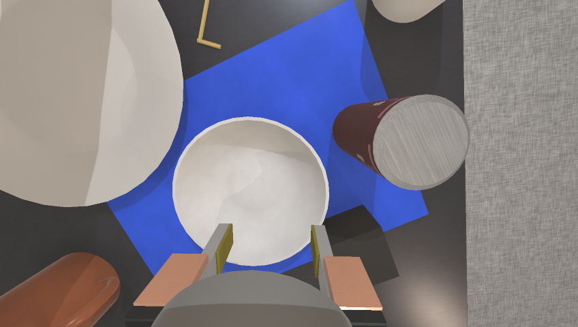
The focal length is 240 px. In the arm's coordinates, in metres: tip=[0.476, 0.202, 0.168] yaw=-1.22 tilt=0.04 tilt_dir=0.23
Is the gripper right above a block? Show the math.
Block: pixel (362, 242)
Where the gripper would land: (279, 182)
Gap right in the picture ≈ 0.080 m
Gap up in the picture ≈ -0.042 m
Picture right, in the arm's axes = (cos(yaw), sin(yaw)) = (cos(-1.22), sin(-1.22)) = (0.344, -0.939)
Picture up, in the arm's axes = (-sin(yaw), cos(yaw)) = (0.939, 0.344)
Move = gap right * picture right + gap up * picture up = 0.080 * (0.344, -0.939) + (-0.042) * (0.939, 0.344) = (-0.012, -0.090) m
New position = tip + move = (0.476, 0.202) + (-0.012, -0.090) = (0.464, 0.112) m
Distance to move = sqrt((-0.012)^2 + (-0.090)^2) = 0.091 m
Lined up (within 0.02 m)? 0.091 >= 0.02, so no
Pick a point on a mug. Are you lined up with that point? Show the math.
Mug: pixel (63, 294)
Where the gripper would land: (279, 182)
Gap right in the picture ≈ -0.212 m
Gap up in the picture ≈ -0.106 m
Picture right, in the arm's axes = (cos(yaw), sin(yaw)) = (cos(-1.22), sin(-1.22)) = (0.344, -0.939)
Picture up, in the arm's axes = (-sin(yaw), cos(yaw)) = (0.939, 0.344)
Move = gap right * picture right + gap up * picture up = -0.212 * (0.344, -0.939) + (-0.106) * (0.939, 0.344) = (-0.172, 0.163) m
New position = tip + move = (0.476, 0.202) + (-0.172, 0.163) = (0.304, 0.365) m
Distance to move = sqrt((-0.172)^2 + 0.163^2) = 0.237 m
Lined up (within 0.02 m)? 0.237 >= 0.02, so no
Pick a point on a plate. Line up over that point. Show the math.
Plate: pixel (85, 97)
Where the gripper would land: (279, 182)
Gap right in the picture ≈ -0.202 m
Gap up in the picture ≈ 0.087 m
Picture right, in the arm's axes = (cos(yaw), sin(yaw)) = (cos(-1.22), sin(-1.22)) = (0.344, -0.939)
Picture up, in the arm's axes = (-sin(yaw), cos(yaw)) = (0.939, 0.344)
Move = gap right * picture right + gap up * picture up = -0.202 * (0.344, -0.939) + 0.087 * (0.939, 0.344) = (0.012, 0.220) m
New position = tip + move = (0.476, 0.202) + (0.012, 0.220) = (0.488, 0.422) m
Distance to move = sqrt(0.012^2 + 0.220^2) = 0.220 m
Lined up before moving (within 0.02 m)? 0.220 >= 0.02, so no
